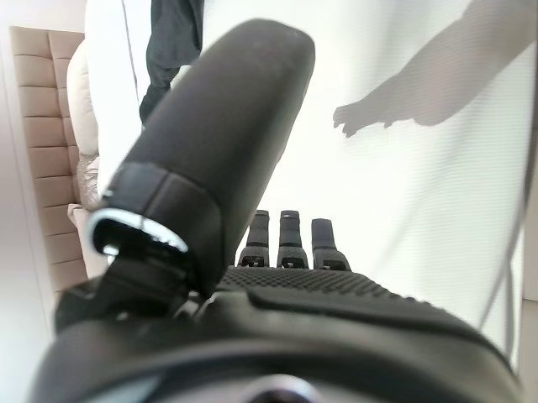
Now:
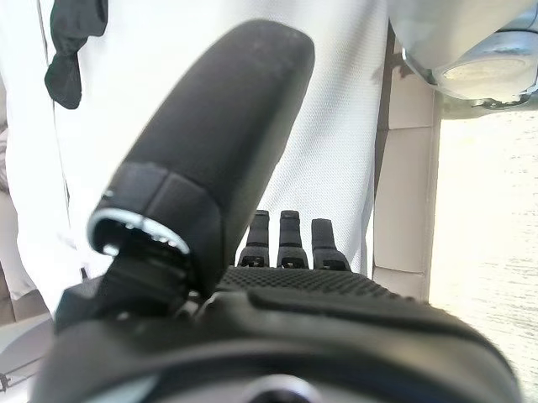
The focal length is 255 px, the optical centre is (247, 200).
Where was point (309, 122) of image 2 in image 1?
[447, 128]
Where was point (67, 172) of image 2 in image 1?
hidden
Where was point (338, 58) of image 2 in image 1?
[481, 50]
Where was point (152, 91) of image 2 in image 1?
hidden
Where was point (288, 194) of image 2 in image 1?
[420, 216]
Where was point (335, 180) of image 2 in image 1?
[481, 197]
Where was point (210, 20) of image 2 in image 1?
[320, 28]
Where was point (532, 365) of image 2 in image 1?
out of view
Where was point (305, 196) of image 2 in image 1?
[442, 219]
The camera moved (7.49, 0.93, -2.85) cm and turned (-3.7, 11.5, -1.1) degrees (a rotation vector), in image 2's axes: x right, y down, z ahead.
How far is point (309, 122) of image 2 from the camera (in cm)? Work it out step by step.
Same point in image 1: (447, 128)
Lens distortion: small
Without the rotation = (447, 128) rotated by (3.7, -11.5, 1.1) degrees = (379, 123)
Parallax in x = 379 - 309 = 70 px
Pixels from centre = 379 - 247 = 132 px
Depth = (focal length * move right - pixels from centre * move ahead) / parallax = (255 * 7.49 - 132 * (-2.85)) / 70 = (1909.95 - (-376.2)) / 70 = 2286.15 / 70 = 32.7 cm
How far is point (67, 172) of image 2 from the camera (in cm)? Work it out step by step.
Same point in image 1: hidden, so can't triangulate
Depth by eye ≈ 77.6 cm
